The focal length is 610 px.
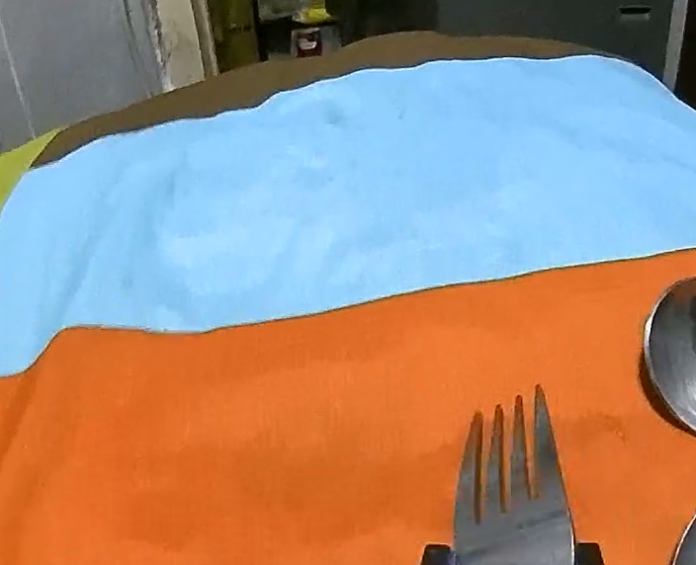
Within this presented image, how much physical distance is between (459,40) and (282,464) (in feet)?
0.996

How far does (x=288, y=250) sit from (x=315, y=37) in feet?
5.107

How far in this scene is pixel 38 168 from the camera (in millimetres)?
293

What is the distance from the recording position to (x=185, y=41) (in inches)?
23.73

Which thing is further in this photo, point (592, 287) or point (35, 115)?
point (35, 115)

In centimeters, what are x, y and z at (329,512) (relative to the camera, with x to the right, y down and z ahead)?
(-0.5, 5.0, 12.9)

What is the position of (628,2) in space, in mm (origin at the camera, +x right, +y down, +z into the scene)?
(482, -561, 984)

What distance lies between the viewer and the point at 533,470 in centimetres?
12.5

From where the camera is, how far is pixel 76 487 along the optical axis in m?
0.141

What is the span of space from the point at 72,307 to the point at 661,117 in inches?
10.08

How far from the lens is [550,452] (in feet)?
0.421

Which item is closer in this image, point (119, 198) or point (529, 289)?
point (529, 289)

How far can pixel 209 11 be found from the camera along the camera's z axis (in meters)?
0.638

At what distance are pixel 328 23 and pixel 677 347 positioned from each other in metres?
1.658

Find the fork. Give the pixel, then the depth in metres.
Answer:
(514,523), 0.115 metres

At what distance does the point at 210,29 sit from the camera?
2.093 feet

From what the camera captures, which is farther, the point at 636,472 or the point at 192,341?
the point at 192,341

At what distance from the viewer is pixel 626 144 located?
0.760 ft
